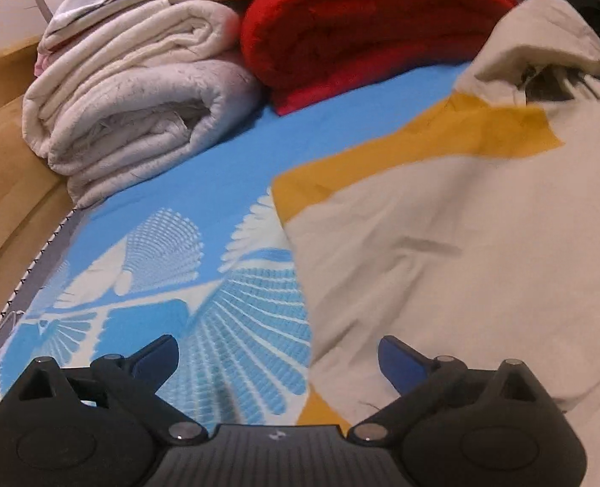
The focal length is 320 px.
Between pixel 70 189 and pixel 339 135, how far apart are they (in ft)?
2.328

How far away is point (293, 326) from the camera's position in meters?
0.201

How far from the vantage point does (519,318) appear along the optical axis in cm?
12.8

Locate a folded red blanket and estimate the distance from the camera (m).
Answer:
(356, 34), 0.453 m

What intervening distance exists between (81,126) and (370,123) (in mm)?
582

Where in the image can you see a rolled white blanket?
(136, 119)

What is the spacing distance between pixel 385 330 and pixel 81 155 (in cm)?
75.9

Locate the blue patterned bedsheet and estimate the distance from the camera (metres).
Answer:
(186,250), 0.323 metres

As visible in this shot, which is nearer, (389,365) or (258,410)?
(389,365)

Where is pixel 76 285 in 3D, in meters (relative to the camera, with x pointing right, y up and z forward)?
(-0.334, -0.059, 0.385)

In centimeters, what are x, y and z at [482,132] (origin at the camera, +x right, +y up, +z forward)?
(14.3, 8.8, 20.7)

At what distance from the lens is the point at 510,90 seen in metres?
0.246

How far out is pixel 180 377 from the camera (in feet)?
0.653

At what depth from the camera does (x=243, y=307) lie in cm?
23.0

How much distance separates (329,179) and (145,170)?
49.8cm

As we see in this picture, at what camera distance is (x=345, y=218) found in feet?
0.640

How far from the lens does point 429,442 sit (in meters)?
0.052

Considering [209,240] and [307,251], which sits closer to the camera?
[307,251]

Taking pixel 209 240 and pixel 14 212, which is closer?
pixel 209 240

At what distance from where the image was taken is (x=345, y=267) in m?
0.171
